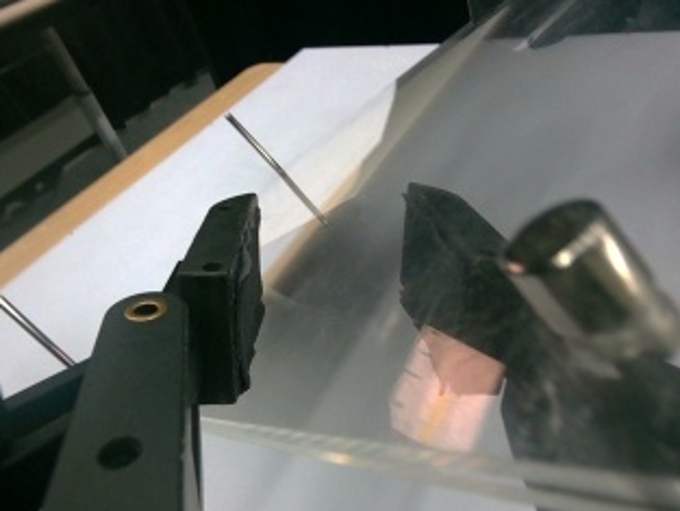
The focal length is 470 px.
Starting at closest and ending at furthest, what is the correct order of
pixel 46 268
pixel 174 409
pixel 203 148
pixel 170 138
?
pixel 174 409 → pixel 46 268 → pixel 203 148 → pixel 170 138

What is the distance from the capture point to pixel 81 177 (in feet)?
6.49

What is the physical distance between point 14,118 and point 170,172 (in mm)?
1705

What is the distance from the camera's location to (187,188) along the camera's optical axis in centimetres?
43.5

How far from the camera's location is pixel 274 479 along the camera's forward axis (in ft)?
0.70

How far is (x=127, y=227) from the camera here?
1.330 ft

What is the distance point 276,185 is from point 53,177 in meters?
2.00

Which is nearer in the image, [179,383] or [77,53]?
[179,383]

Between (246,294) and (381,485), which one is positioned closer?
(246,294)

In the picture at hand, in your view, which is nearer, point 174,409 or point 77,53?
point 174,409

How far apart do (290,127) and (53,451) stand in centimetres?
45.3

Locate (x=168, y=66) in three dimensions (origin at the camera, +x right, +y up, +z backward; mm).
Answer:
(-903, 993, -2409)

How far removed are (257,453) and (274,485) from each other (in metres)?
0.02

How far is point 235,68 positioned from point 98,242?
1221 mm

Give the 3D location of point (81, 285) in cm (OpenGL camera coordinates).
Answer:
(-20.3, -2.4, -35.6)

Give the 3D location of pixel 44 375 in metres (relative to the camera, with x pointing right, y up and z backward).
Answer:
(-0.191, -0.077, -0.291)

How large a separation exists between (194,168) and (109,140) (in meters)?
1.55

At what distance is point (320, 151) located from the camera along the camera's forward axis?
430 mm

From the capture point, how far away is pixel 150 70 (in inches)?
92.23

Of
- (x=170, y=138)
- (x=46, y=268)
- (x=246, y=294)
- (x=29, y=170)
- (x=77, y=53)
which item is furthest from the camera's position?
(x=77, y=53)

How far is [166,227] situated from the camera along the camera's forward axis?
39.2cm

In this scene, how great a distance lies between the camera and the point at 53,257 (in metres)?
0.40

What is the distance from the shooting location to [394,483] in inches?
8.05
